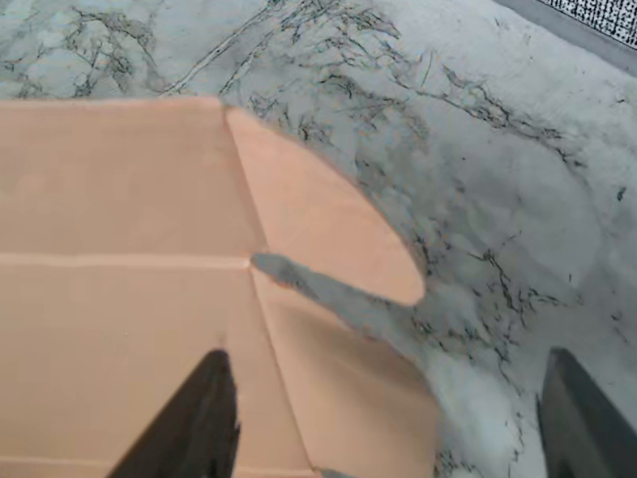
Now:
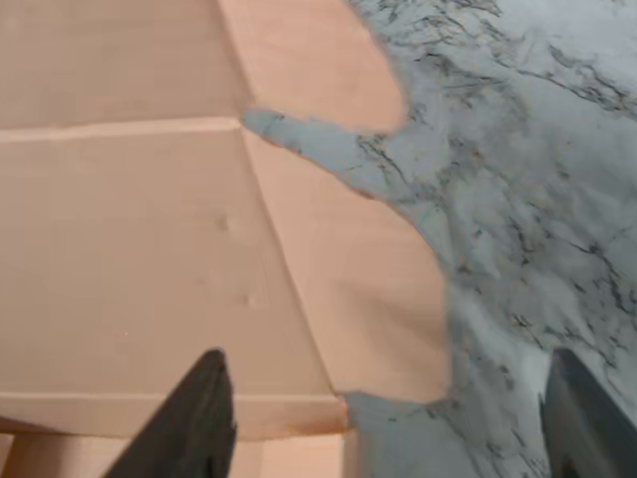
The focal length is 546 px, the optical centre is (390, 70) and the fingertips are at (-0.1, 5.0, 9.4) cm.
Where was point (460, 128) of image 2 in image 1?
[365, 149]
